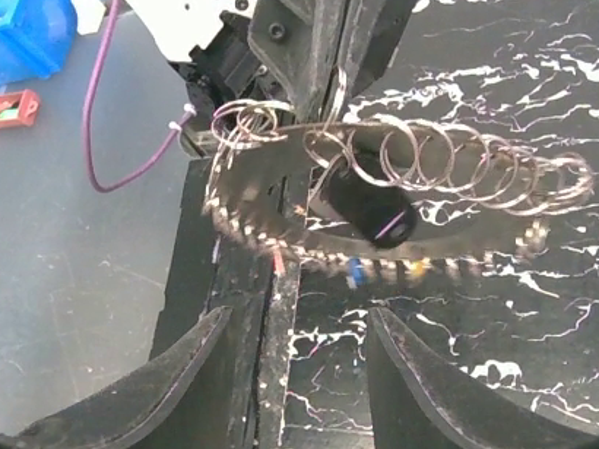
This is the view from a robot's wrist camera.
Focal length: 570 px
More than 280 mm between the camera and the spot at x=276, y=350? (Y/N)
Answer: Y
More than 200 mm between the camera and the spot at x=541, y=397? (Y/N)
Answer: Y
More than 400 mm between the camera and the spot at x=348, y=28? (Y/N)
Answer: N
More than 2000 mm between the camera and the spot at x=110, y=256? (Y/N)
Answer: N
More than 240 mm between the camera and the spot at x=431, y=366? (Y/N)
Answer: N
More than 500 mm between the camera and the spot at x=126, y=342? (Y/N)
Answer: Y
